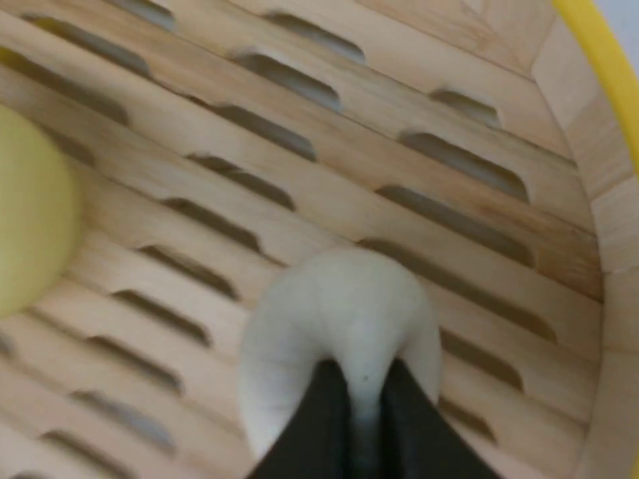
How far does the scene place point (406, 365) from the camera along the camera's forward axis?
114 millimetres

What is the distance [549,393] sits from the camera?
0.154m

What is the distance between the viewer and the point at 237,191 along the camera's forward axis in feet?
0.557

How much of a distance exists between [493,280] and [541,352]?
22 millimetres

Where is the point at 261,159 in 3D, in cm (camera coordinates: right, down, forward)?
(-1.6, -2.2, 17.0)

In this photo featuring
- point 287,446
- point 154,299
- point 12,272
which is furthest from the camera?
point 154,299

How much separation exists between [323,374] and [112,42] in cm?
12.2

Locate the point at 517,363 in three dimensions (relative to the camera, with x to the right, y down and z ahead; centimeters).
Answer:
(5.1, 3.2, 15.5)

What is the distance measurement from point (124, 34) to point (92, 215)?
0.175 feet

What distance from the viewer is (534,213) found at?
16.1 centimetres

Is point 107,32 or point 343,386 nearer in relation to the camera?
point 343,386

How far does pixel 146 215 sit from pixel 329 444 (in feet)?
0.353

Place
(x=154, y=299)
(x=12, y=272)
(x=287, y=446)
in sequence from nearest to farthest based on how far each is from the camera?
(x=287, y=446) < (x=12, y=272) < (x=154, y=299)

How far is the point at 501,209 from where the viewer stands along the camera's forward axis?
0.161 m

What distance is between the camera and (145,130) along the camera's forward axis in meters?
0.175

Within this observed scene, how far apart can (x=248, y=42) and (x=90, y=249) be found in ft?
0.242

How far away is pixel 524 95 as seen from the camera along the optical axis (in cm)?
16.6

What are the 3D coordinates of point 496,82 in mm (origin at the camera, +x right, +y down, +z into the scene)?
(49, -43, 167)

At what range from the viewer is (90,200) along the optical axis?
17.5 centimetres

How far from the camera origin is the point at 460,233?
16.2cm

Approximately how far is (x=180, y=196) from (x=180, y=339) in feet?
0.131

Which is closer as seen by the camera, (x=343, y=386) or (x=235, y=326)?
(x=343, y=386)

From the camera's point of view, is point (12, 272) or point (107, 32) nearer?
point (12, 272)
